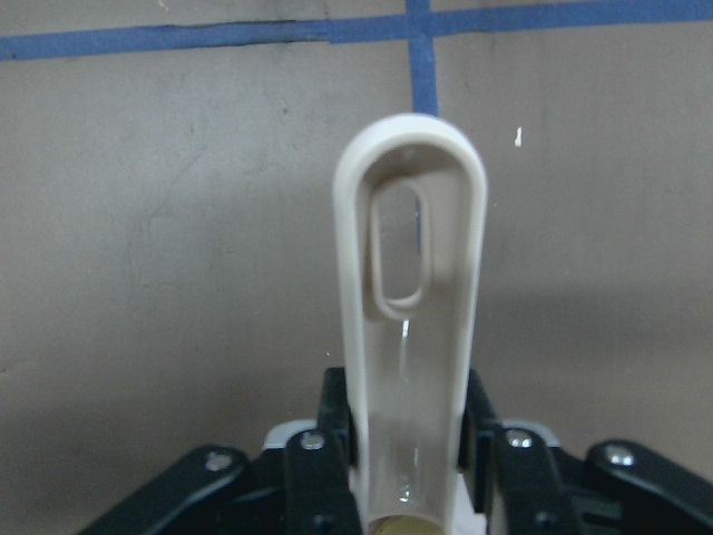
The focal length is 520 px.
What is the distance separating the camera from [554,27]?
21.1 centimetres

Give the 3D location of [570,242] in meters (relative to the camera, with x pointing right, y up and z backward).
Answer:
(0.087, 0.010, -0.220)

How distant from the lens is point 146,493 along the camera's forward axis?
0.307 ft

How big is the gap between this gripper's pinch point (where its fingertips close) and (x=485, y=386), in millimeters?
80

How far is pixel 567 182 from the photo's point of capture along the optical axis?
0.713 feet

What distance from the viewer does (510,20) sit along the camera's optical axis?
211 millimetres

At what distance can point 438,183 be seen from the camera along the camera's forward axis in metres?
0.15

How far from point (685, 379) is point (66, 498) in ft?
0.92

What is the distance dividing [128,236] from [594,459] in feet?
0.64

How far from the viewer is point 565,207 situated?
0.22 m

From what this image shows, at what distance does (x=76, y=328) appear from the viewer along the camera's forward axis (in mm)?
226

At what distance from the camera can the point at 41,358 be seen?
22.8cm

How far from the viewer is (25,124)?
21.8 cm

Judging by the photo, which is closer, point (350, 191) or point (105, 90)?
point (350, 191)

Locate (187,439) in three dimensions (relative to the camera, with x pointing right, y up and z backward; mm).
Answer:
(-79, -77, -231)

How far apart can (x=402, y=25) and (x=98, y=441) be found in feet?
0.73

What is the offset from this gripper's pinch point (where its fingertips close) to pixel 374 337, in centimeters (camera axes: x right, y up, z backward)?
(-0.9, 1.9, 1.2)

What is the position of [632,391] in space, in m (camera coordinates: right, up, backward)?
(0.116, -0.055, -0.226)

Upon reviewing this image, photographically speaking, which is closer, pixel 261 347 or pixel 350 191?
pixel 350 191

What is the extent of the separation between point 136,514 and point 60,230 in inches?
6.80

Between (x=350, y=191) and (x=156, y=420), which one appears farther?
(x=156, y=420)

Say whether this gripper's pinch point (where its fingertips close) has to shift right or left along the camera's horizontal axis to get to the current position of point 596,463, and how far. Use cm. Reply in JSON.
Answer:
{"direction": "right", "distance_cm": 3.4}

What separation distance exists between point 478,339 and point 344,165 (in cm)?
13.0

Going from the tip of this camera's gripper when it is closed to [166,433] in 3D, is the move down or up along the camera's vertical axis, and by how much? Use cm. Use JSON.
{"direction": "down", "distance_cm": 3.5}

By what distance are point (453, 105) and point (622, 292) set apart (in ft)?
0.35
